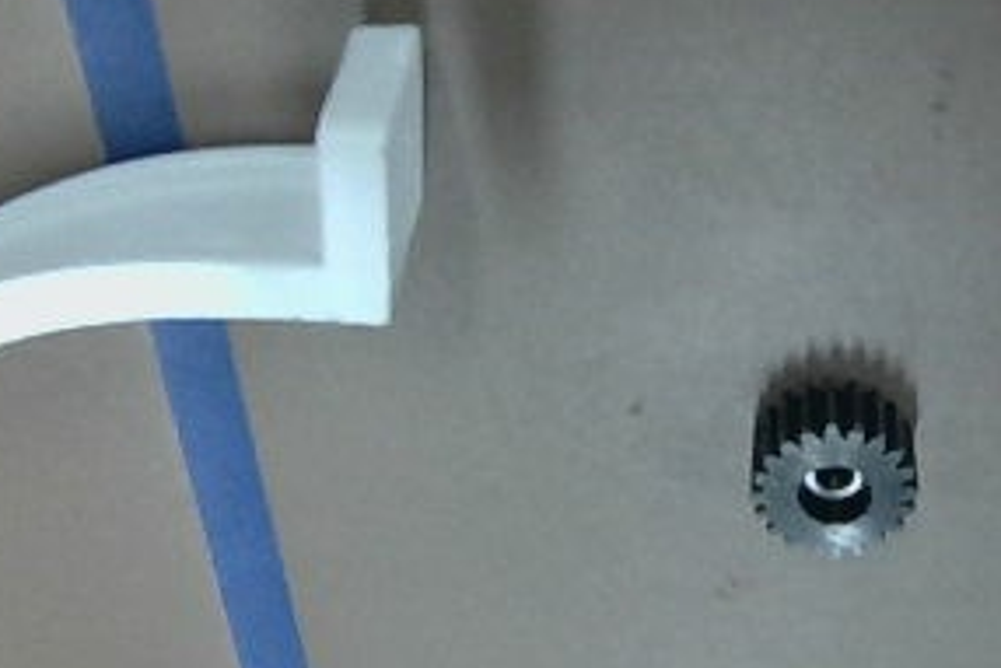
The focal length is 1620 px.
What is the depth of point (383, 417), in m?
0.215
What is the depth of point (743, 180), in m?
0.195
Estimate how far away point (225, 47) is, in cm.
18.7
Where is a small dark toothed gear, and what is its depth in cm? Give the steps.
Pixel: (838, 459)
Edge pixels: (833, 382), (833, 554)
Size in pixels = 554 - 382 = 172 px
Actual size ≈ 2.2 cm
Distance = focal length * actual size / size in pixels = 1620 * 2.2 / 172 = 20.7 cm
